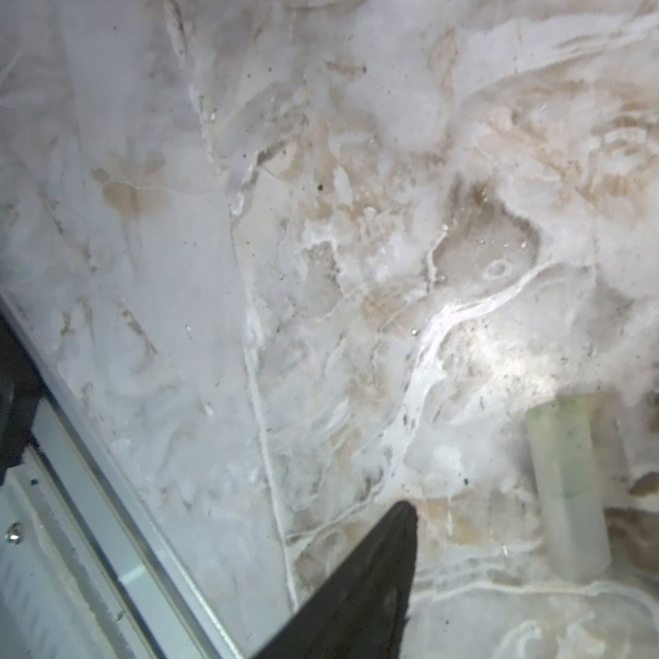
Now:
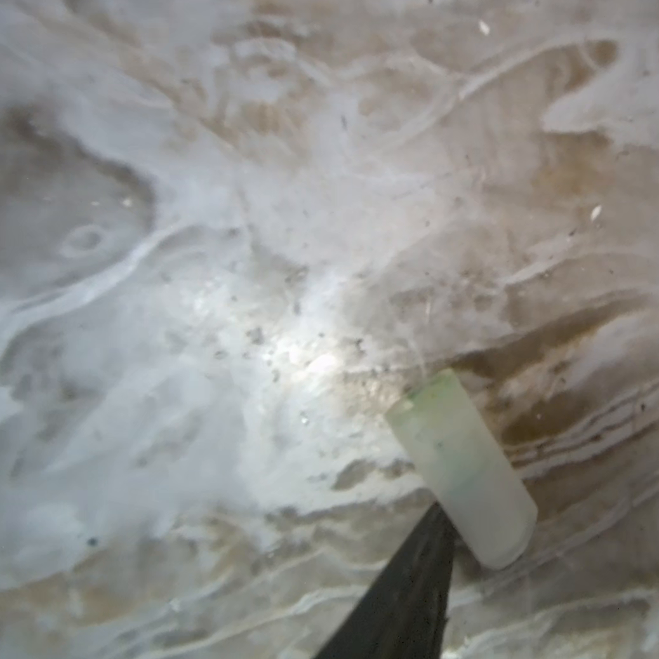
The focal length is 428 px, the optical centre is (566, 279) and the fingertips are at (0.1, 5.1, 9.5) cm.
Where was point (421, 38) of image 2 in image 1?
out of view
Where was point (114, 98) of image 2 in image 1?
[527, 176]
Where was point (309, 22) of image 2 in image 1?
out of view
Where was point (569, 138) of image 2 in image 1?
out of view
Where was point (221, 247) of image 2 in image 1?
[576, 279]
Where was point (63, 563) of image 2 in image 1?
[447, 491]
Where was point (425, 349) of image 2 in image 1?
out of view
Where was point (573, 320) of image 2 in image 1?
out of view
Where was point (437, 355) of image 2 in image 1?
out of view
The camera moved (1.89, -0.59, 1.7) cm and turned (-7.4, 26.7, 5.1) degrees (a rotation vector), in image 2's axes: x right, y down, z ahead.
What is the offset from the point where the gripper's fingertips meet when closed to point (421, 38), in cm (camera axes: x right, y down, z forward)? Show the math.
Same point in image 1: out of view, so can't triangulate
Depth ≈ 8.3 cm
Right of the camera ≈ -2.8 cm
Down from the camera ≈ -4.3 cm
From the fingertips = (right, down, depth) - fingertips = (-2.8, -4.3, 8.3) - (0.1, 5.1, 9.5) = (-2.9, -9.4, -1.2) cm
Would the fingertips close on that exact spot? no
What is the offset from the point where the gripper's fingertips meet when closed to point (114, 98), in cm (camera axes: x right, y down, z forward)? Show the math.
Same point in image 1: (527, 176)
Lens distortion: small
Corrected for the turn = (527, 176) rotated by (7.4, -26.7, -5.1) degrees = (277, 104)
Parallax in x = 277 - 114 = 163 px
Pixels from centre = 277 - 566 = -289 px
Depth = (focal length · move right - pixels from centre · move ahead) / parallax = (428 · 1.89 - (-289) · 1.7) / 163 = (808.92 - (-491.3)) / 163 = 1300.22 / 163 = 8.0 cm
Right of the camera ≈ -8.5 cm
Down from the camera ≈ -3.2 cm
From the fingertips = (right, down, depth) - fingertips = (-8.5, -3.2, 8.0) - (0.1, 5.1, 9.5) = (-8.6, -8.3, -1.5) cm
Would the fingertips close on that exact spot? no
